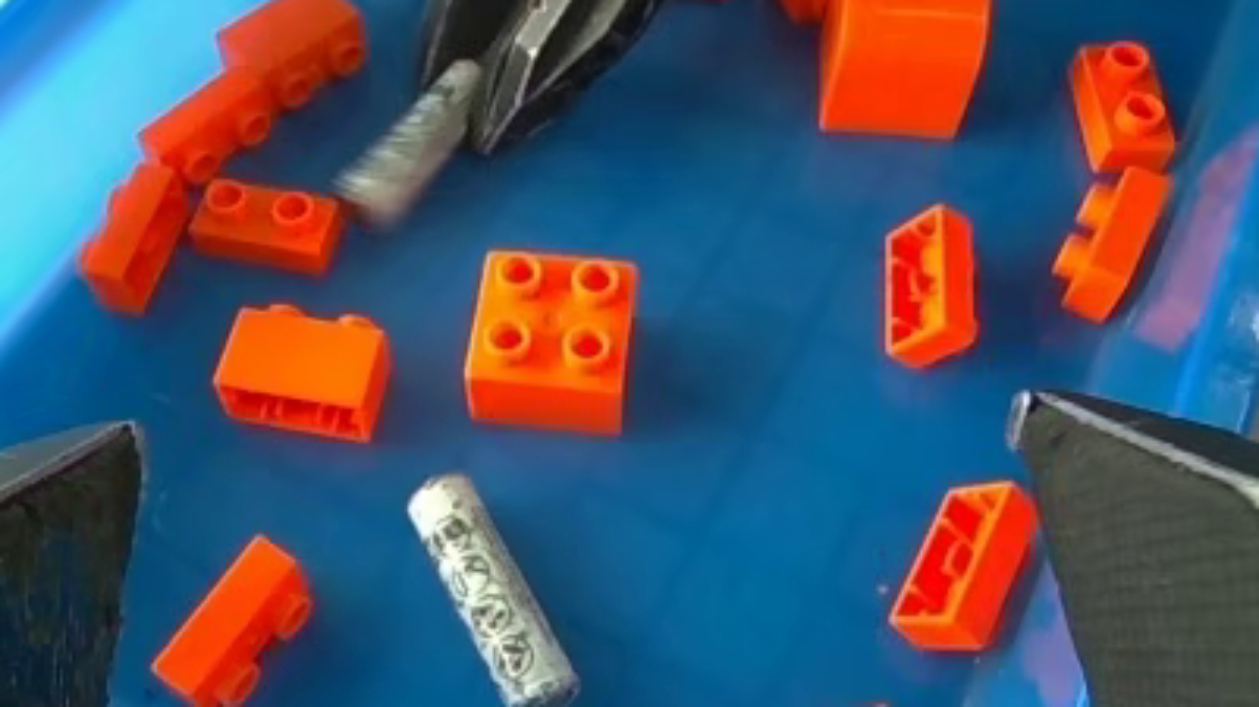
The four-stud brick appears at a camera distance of 235 millimetres.
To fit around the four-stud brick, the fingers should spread 29 millimetres.
